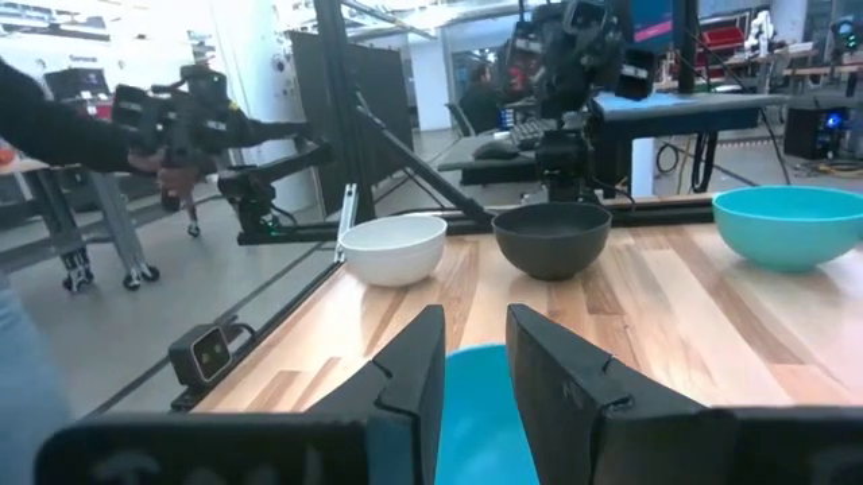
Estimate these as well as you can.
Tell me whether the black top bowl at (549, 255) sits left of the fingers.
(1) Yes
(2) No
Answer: (2) No
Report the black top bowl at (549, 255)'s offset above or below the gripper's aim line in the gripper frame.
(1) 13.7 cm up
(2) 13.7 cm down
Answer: (2) 13.7 cm down
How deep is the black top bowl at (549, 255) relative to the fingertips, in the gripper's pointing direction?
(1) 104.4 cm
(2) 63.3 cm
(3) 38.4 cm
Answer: (3) 38.4 cm
